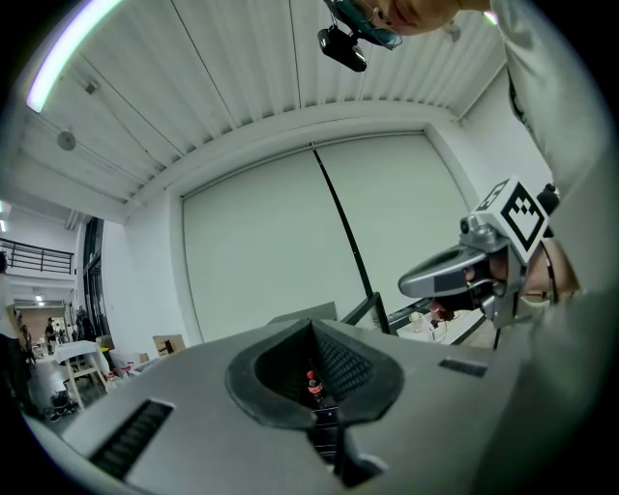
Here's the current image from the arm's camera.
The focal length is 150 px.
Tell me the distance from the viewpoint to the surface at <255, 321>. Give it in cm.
Approximately 126.6 cm
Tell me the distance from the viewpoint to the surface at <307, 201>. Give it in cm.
Approximately 145.6 cm
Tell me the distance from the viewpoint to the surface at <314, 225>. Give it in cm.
Approximately 141.1 cm
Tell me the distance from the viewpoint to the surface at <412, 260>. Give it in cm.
Approximately 130.4 cm
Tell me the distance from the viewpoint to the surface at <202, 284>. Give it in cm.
Approximately 133.8 cm
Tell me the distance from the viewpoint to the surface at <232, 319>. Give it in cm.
Approximately 127.1 cm
